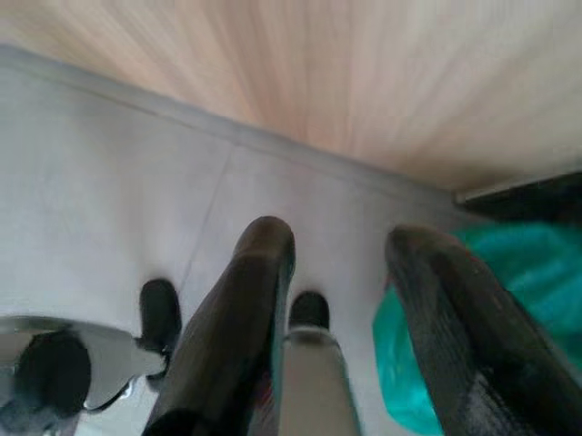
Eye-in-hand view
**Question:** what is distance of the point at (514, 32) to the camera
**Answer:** Estimated at 0.178 m.

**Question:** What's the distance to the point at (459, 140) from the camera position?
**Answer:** The point at (459, 140) sits about 0.350 m away.

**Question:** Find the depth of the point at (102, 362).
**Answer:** Around 0.398 m.

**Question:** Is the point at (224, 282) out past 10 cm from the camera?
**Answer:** No

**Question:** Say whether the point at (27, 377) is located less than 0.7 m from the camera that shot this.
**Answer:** Yes

